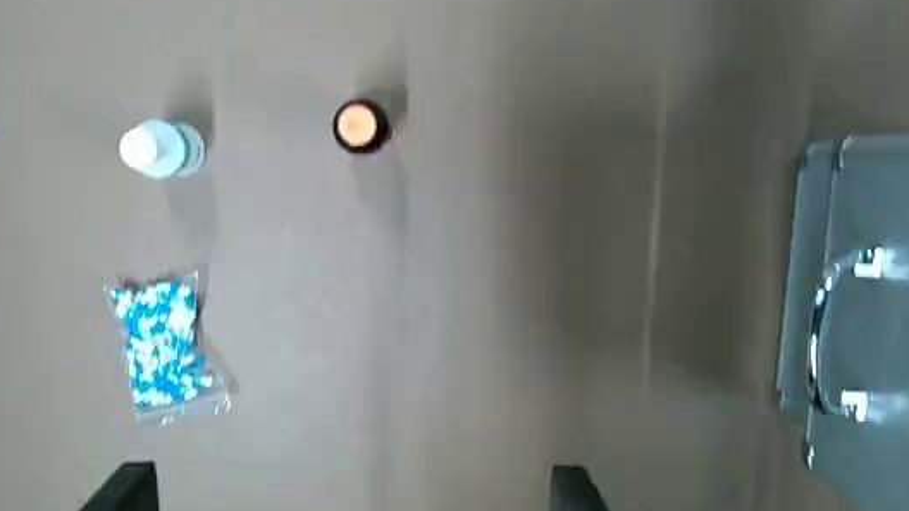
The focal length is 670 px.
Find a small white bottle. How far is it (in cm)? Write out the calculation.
Pixel: (162, 150)
Opposite edges: (161, 121), (161, 178)
Span in the image = 178 - 121 = 57 px
Physical span ≈ 4.5 cm
Depth = focal length * physical span / span in the image = 670 * 4.5 / 57 = 52.9 cm
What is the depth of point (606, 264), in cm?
61.4
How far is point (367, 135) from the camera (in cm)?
50.6
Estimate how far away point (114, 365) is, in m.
0.639
